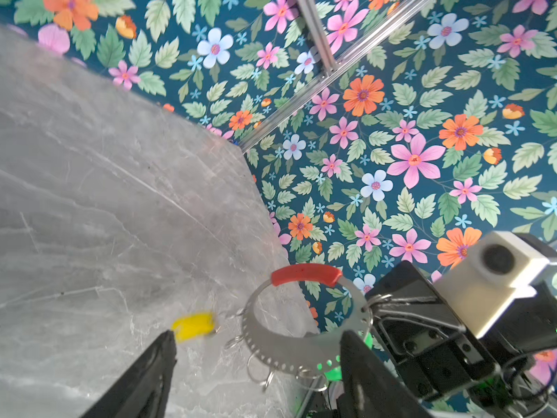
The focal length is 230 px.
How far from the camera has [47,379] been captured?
20.1cm

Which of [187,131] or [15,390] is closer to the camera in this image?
[15,390]

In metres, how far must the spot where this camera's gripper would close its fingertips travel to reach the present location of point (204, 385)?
0.320

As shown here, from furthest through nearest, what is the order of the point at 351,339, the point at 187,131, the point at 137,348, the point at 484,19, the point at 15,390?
the point at 484,19, the point at 187,131, the point at 137,348, the point at 15,390, the point at 351,339

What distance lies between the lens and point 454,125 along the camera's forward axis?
2.177ft

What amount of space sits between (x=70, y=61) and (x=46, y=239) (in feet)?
1.113

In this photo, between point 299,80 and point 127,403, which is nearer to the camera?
point 127,403

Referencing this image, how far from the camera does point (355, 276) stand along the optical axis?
0.755 metres

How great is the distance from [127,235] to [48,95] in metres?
0.230

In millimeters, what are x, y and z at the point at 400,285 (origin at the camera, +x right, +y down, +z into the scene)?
(122, 73, 248)

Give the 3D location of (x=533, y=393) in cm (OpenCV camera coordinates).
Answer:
(27.7, 18.8, 27.8)

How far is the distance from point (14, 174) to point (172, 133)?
334 mm

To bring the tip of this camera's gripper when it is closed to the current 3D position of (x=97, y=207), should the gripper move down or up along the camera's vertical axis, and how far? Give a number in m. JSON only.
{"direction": "up", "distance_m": 0.054}

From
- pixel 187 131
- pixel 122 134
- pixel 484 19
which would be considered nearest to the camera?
pixel 122 134

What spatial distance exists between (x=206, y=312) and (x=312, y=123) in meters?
0.671

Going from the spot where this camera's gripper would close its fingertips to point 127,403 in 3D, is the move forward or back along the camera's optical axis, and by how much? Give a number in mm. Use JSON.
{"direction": "back", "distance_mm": 35}

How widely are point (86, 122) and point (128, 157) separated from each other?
0.077 m

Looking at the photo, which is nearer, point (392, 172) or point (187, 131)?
point (187, 131)

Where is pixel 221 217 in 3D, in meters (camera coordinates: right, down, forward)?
(-0.141, 0.021, 0.562)

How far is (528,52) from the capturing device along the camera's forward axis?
0.611 m

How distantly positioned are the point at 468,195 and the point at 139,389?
78.9cm

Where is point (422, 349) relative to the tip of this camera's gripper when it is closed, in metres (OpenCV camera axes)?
(0.131, 0.061, 0.116)

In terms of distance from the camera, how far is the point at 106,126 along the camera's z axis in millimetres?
391

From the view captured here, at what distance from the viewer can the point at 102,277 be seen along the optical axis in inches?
11.02

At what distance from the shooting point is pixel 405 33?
72.6 centimetres

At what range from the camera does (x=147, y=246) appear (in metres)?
0.355

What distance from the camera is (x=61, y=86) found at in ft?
1.158
